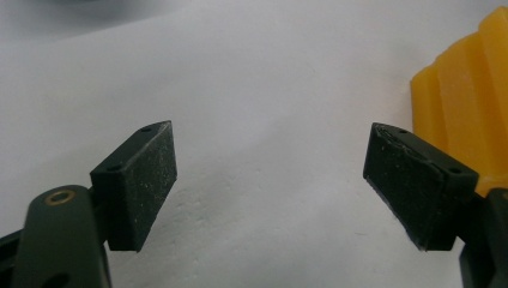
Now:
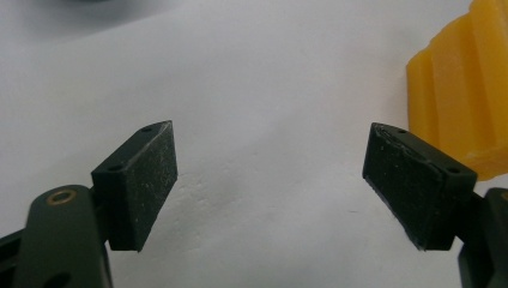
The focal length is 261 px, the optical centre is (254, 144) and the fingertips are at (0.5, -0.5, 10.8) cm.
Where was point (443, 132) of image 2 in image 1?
[454, 151]
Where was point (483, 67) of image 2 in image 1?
[497, 88]
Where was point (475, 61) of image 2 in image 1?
[487, 82]
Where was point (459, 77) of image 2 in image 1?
[470, 97]
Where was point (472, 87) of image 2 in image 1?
[485, 108]
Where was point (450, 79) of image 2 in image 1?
[460, 98]
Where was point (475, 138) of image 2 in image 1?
[490, 161]
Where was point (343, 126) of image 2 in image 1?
[346, 139]
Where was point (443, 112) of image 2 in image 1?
[453, 131]
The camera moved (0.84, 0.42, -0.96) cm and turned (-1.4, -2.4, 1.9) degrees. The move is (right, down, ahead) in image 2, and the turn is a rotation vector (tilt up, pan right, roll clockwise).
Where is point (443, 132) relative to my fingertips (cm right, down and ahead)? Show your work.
Same point in image 1: (454, 151)
Lens distortion: small
Without the rotation = (454, 151) rotated by (1.4, 2.4, -1.9) degrees = (472, 138)
Shift in x = 472 − 443 = 29 px
Pixels from centre = 472 − 254 = 218 px
Depth = (focal length × move right − pixels from centre × move ahead) ÷ shift = (261 × 0.84 − 218 × (-0.96)) ÷ 29 = (219.24 − (-209.28)) ÷ 29 = 428.52 ÷ 29 = 14.8 cm
Right of the camera ≈ 10.9 cm
Down from the camera ≈ -0.7 cm
From the fingertips = (right, down, depth) − fingertips = (10.9, -0.7, 14.8) − (0.5, -0.5, 10.8) = (10.4, -0.2, 4.0) cm
Between the fingers? no
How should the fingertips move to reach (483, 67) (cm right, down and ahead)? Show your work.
Same point in image 1: (497, 88)
Lens distortion: small
Without the rotation = (497, 88) rotated by (1.4, 2.4, -1.9) degrees = (518, 70)
Shift in x = 518 − 483 = 35 px
Pixels from centre = 518 − 254 = 264 px
Depth = (focal length × move right − pixels from centre × move ahead) ÷ shift = (261 × 0.84 − 264 × (-0.96)) ÷ 35 = (219.24 − (-253.44)) ÷ 35 = 472.68 ÷ 35 = 13.5 cm
Right of the camera ≈ 12.0 cm
Down from the camera ≈ -4.0 cm
From the fingertips = (right, down, depth) − fingertips = (12.0, -4.0, 13.5) − (0.5, -0.5, 10.8) = (11.5, -3.5, 2.7) cm
Between the fingers? no
